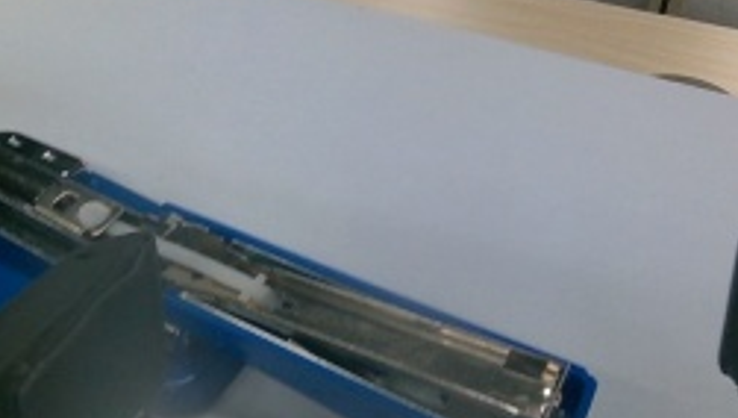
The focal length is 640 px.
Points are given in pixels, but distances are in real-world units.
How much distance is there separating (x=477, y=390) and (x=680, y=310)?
0.284ft

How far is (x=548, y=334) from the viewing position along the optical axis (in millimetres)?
169

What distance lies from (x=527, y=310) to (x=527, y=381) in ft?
0.21

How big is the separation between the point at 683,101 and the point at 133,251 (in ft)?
0.73

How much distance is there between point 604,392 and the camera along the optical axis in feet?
0.51

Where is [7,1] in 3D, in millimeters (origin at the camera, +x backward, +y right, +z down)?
(-335, -188, -108)

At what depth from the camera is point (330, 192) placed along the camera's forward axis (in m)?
0.21

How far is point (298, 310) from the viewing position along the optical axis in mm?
138

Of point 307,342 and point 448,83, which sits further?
point 448,83

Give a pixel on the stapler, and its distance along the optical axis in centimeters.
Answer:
(248,307), 14.0 centimeters

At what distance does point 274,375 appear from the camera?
14.0 centimetres

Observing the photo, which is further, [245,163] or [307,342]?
[245,163]

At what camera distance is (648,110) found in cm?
24.0

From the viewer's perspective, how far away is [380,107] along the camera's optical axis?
249 mm

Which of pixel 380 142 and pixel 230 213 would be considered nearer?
pixel 230 213

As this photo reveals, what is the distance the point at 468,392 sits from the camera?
0.12 m

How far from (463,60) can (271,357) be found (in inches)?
6.97

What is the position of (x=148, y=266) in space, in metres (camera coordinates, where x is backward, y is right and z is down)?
(-0.089, -0.030, 0.008)
